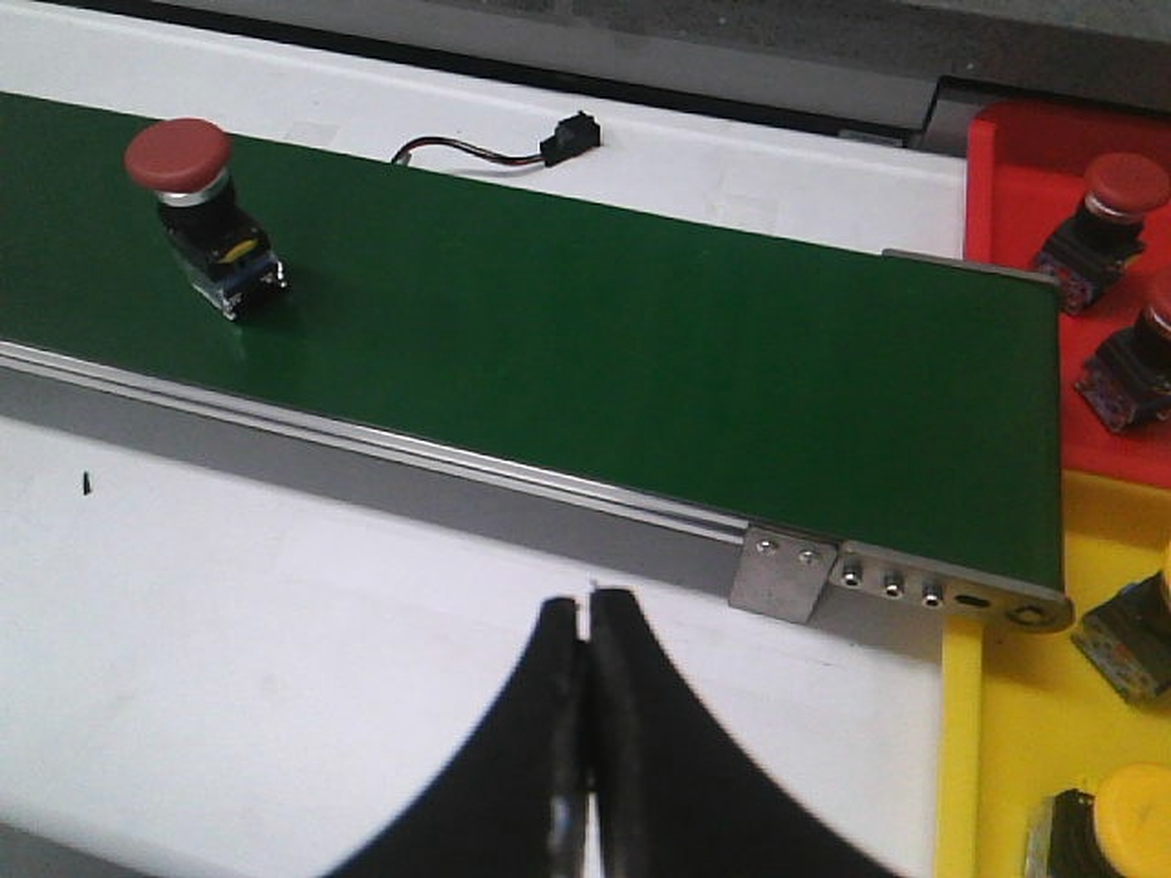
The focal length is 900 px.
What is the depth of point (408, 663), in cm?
37.5
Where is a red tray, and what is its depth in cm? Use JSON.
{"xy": [1025, 154], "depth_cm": 53.3}
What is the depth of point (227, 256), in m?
0.36
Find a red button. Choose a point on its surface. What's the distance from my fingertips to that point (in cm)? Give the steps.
Where the fingertips would meet: at (603, 665), depth ≈ 11.7 cm
Red button: at (193, 183), depth ≈ 33.7 cm
Ahead = object depth − fingertip depth = 33.7 − 11.7 = 22.0 cm
Right of the fingertips ≈ -14.7 cm
Down from the fingertips ≈ -11.9 cm
Distance = √(ahead² + right² + down²) = √(22.0² + (-14.7)² + (-11.9)²) = 29.0 cm
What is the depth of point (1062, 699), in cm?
36.0
